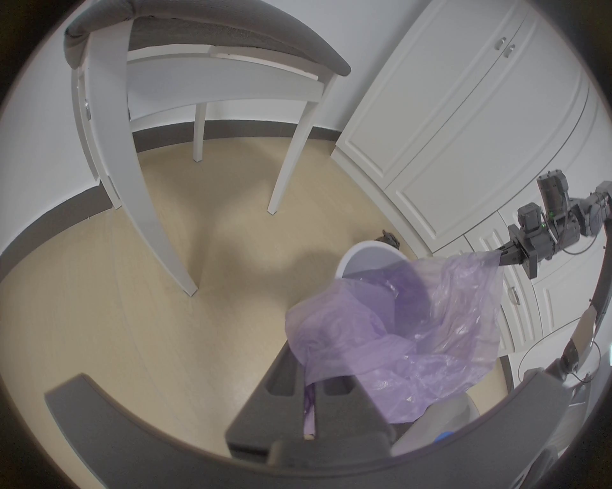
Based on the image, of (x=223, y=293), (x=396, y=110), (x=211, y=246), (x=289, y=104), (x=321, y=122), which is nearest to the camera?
(x=223, y=293)

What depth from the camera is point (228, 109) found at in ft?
1.789

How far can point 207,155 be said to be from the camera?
1.808ft

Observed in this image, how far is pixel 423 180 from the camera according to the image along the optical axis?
2.014ft

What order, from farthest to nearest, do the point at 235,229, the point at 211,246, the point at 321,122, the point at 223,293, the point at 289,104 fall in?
the point at 321,122 → the point at 289,104 → the point at 235,229 → the point at 211,246 → the point at 223,293

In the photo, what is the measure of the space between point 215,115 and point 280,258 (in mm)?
674

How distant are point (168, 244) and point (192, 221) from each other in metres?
0.284

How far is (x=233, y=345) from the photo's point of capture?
30.1cm

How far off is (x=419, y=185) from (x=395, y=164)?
15.4 centimetres

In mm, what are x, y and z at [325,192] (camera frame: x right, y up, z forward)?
(87, 238, 715)

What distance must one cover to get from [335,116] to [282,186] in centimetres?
88.6

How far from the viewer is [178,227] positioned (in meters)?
0.376

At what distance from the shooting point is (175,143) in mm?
510

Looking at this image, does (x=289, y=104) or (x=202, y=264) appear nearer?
(x=202, y=264)

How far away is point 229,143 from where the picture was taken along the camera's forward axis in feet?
2.116

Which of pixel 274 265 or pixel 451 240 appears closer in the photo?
pixel 274 265

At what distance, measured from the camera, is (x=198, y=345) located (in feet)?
0.889

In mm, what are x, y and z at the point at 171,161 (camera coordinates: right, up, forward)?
(-500, 315, 467)

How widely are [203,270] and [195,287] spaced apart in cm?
6.0

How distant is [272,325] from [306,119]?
45.9cm

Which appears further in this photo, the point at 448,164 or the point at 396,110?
the point at 396,110

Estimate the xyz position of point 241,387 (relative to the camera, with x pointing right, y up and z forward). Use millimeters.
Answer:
(-133, -293, 259)

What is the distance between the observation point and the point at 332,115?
90.2 centimetres
